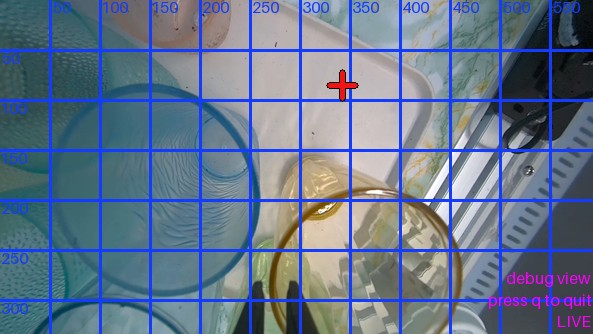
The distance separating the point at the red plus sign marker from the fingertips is 0.181 meters.
